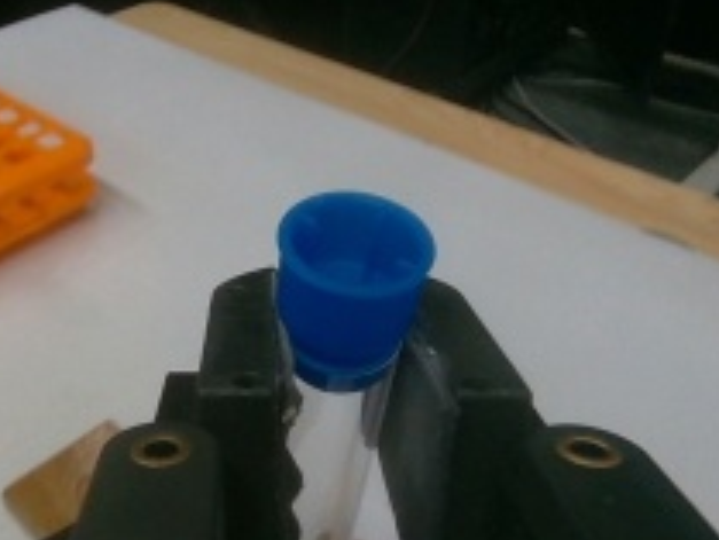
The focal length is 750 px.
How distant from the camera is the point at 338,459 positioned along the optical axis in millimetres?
87

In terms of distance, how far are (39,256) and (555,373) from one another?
270mm

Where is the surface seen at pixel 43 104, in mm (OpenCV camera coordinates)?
(-232, -122, 526)

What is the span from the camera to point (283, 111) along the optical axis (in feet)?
1.76

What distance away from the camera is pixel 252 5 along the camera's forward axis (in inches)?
67.30

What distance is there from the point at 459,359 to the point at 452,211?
1.223ft

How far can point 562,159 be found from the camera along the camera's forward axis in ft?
1.77

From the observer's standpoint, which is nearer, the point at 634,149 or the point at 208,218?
the point at 208,218

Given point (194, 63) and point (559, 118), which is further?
point (559, 118)

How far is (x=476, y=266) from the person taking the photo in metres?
0.41

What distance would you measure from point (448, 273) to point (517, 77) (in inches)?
70.64

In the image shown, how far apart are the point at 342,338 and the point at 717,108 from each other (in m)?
2.16

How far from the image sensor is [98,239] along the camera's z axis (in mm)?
407

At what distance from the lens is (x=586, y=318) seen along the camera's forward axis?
38.2 centimetres

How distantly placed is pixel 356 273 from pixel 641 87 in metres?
1.80

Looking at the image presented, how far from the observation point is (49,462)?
189mm

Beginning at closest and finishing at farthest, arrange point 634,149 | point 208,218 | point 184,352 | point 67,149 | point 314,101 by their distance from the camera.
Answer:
point 184,352 → point 67,149 → point 208,218 → point 314,101 → point 634,149

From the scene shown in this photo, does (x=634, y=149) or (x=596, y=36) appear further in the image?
(x=596, y=36)

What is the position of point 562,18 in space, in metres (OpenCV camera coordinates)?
(0.544, -0.686, 2.160)

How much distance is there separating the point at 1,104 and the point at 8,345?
166mm

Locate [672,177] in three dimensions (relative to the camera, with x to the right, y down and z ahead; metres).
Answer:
(0.673, -0.201, 1.743)

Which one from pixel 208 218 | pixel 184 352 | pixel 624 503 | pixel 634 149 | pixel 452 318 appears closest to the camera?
pixel 624 503

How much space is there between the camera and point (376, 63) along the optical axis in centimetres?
169.8
